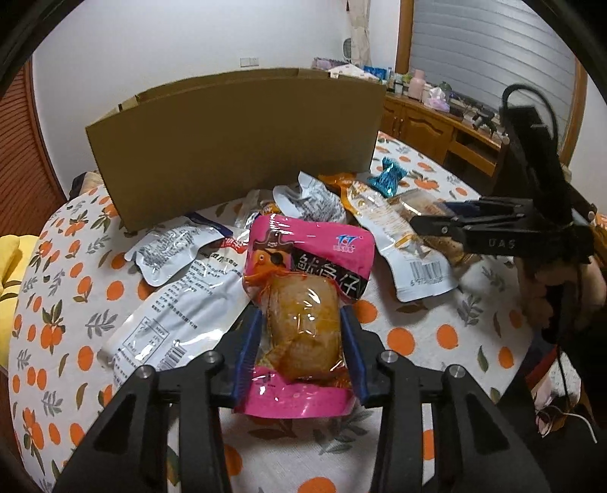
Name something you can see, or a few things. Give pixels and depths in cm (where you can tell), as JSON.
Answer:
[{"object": "pink snack pack", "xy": [311, 247], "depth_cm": 12.3}, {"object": "yellow cloth", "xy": [15, 266]}, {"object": "open cardboard box", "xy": [235, 144], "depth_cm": 18.8}]

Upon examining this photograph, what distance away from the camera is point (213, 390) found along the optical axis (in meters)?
0.06

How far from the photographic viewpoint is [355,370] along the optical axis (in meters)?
0.08

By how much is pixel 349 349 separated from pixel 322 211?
121 mm

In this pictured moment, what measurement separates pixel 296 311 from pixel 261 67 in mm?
2222

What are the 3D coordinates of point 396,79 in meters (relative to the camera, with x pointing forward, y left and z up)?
(1.350, -0.746, 1.350)

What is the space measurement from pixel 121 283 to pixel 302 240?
159 mm

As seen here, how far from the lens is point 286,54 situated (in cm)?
154.6

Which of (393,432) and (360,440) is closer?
(393,432)

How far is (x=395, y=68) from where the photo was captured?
1362 mm

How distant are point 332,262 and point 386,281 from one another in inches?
2.73

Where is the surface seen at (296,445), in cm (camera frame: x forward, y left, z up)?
(9.1, 0.2, -10.2)

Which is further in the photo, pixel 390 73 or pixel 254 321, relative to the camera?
pixel 390 73

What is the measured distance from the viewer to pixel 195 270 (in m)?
0.16

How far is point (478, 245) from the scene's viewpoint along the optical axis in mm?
126

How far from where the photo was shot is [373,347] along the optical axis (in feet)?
0.26

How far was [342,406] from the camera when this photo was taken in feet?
0.27
